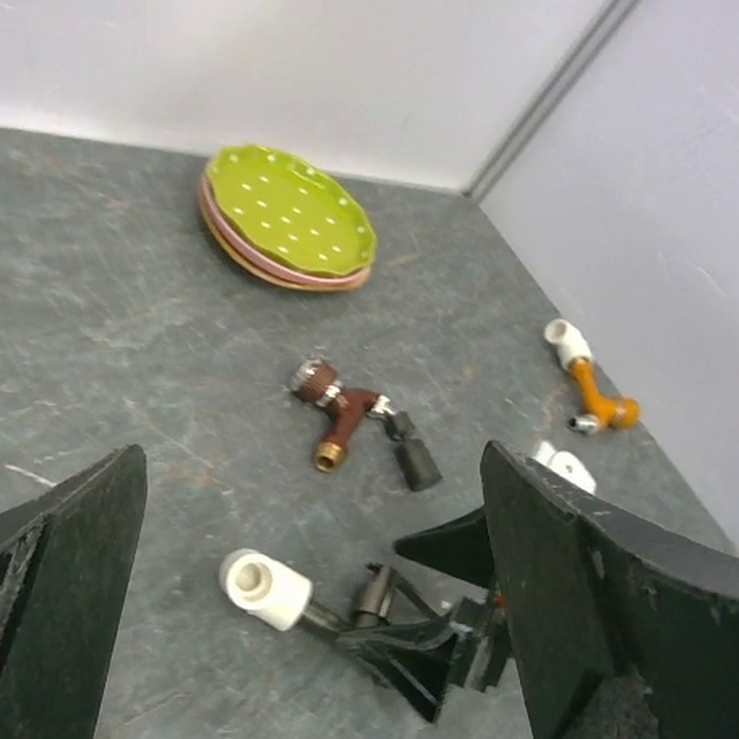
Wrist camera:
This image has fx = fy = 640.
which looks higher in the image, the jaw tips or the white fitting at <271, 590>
the jaw tips
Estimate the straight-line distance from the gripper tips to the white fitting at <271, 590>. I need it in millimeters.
~275mm
